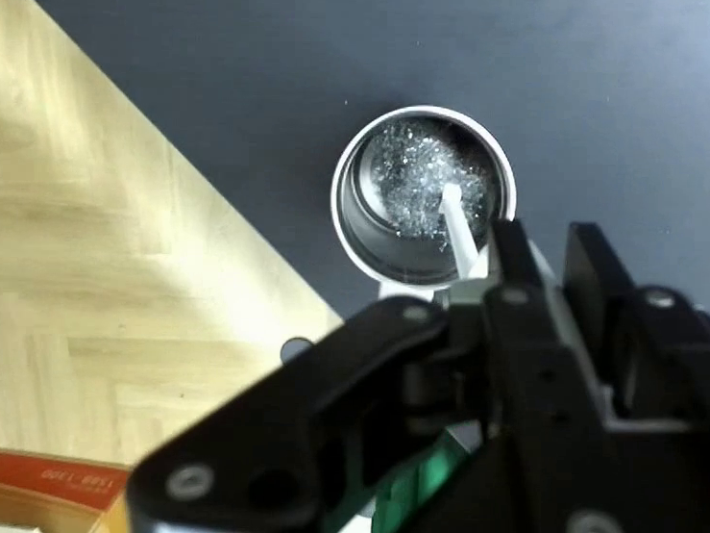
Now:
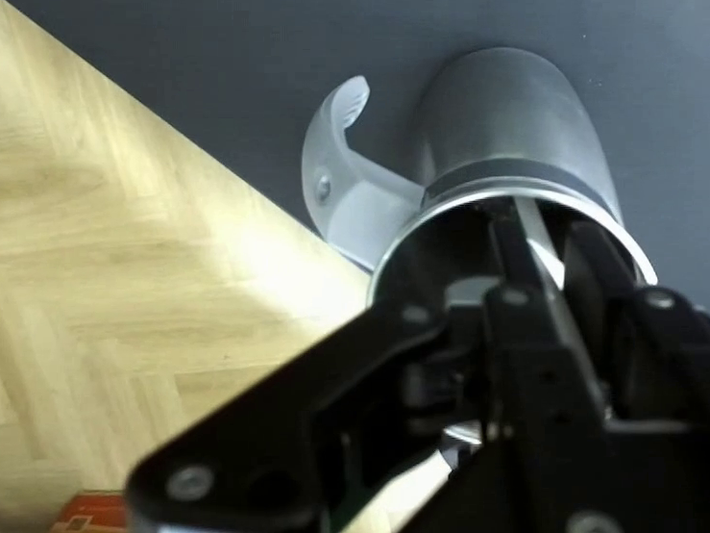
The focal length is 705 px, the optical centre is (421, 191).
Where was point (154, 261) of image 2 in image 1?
[68, 223]
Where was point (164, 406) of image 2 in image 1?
[52, 366]
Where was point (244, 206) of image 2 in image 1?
[163, 183]
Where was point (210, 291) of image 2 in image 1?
[117, 260]
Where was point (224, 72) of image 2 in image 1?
[141, 24]
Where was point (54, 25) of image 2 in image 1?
out of view
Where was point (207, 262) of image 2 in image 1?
[119, 231]
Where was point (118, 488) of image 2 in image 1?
out of view
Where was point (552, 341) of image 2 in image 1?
on the gripper
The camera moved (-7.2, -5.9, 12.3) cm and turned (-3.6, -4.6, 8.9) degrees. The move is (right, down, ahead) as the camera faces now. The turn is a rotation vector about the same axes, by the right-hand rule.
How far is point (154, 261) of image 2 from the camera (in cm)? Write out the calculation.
Match in image 1: (68, 223)
Lens distortion: small
Corrected for the turn = (68, 223) rotated by (3.6, 4.6, -8.9) degrees = (142, 226)
Parallax in y = 226 - 261 = -35 px
Pixels from centre = 226 - 191 = 35 px
Depth = (focal length * move down - pixels from centre * move ahead) / parallax = (705 * (-5.9) - 35 * 12.3) / (-35) = (-4159.5 - 430.5) / (-35) = -4590 / (-35) = 131.1 cm
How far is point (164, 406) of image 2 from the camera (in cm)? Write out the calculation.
Match in image 1: (52, 366)
Lens distortion: small
Corrected for the turn = (52, 366) rotated by (3.6, 4.6, -8.9) degrees = (152, 362)
Parallax in y = 362 - 406 = -44 px
Pixels from centre = 362 - 191 = 171 px
Depth = (focal length * move down - pixels from centre * move ahead) / parallax = (705 * (-5.9) - 171 * 12.3) / (-44) = (-4159.5 - 2103.3) / (-44) = -6262.8 / (-44) = 142.3 cm
